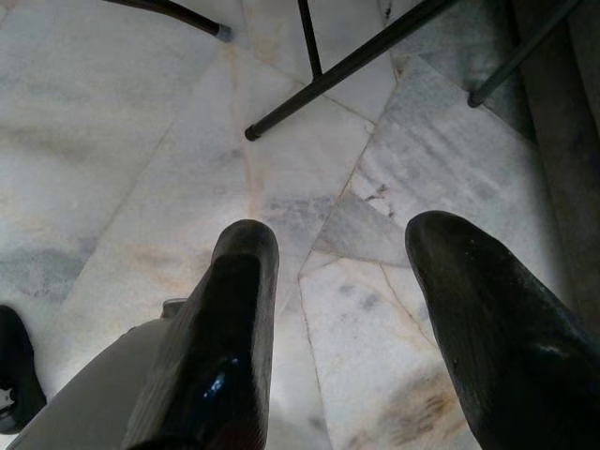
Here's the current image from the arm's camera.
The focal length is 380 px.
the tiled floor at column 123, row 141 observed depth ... 64 centimeters
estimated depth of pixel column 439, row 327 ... 9 centimeters
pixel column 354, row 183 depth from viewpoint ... 68 centimeters
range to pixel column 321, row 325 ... 66 centimeters
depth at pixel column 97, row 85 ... 64 centimeters
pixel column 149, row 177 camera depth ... 64 centimeters
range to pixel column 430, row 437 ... 67 centimeters
